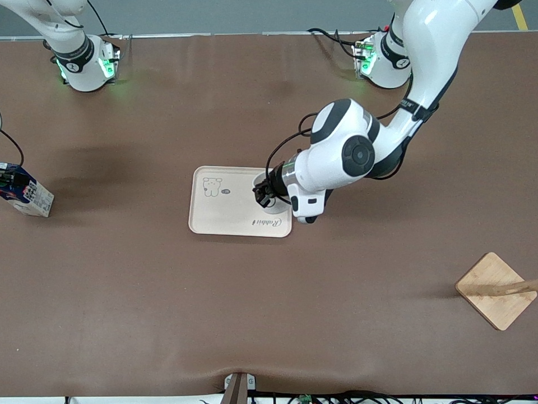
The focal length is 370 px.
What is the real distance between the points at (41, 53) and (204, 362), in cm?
121.4
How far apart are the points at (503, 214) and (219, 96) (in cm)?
95.5
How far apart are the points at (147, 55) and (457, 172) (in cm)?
111.8
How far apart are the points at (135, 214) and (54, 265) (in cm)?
27.3
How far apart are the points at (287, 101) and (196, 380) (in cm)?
89.9
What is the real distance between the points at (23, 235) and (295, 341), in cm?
85.0
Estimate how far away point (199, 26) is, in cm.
238.3
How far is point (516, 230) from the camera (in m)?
1.089
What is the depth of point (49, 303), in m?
1.036
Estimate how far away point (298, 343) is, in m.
0.988
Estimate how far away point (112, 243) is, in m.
1.095
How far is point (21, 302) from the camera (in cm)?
104.0
